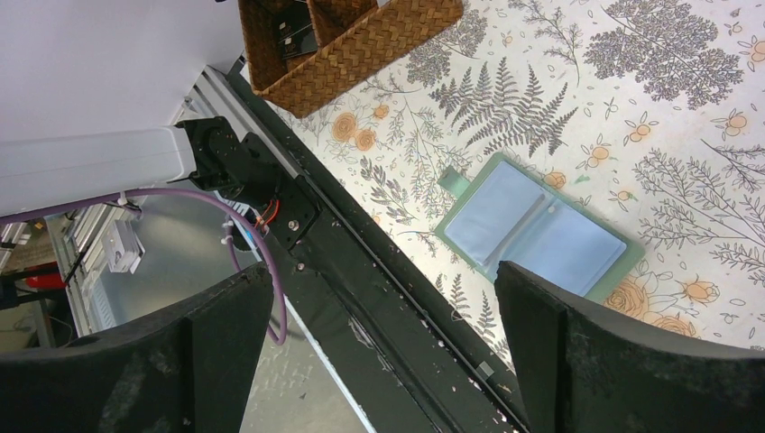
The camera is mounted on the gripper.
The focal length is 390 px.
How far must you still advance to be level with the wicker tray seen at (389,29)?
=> 351 mm
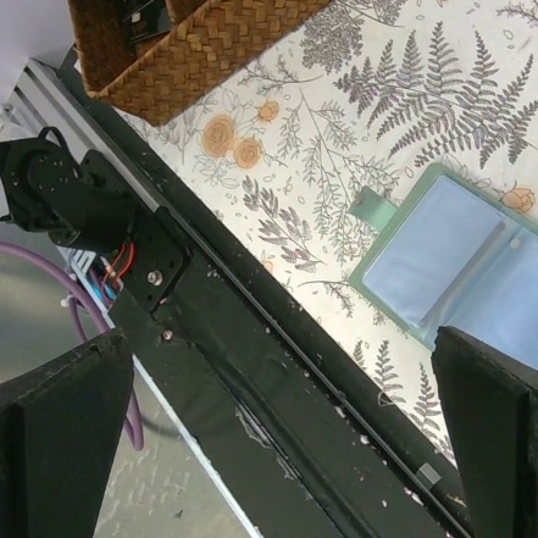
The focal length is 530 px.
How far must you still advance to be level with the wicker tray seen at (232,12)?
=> 332 mm
